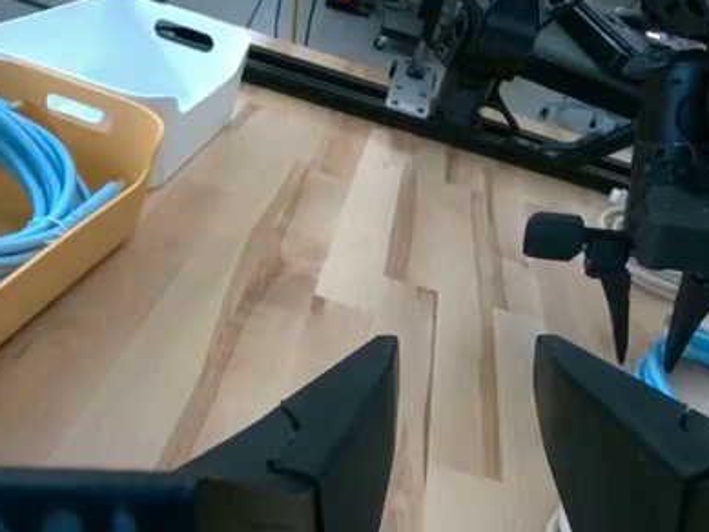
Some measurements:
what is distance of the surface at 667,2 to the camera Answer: The depth is 0.352 meters.
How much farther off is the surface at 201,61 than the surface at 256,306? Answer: I'd say 0.186 meters.
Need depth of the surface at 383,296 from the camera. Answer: About 0.447 meters.
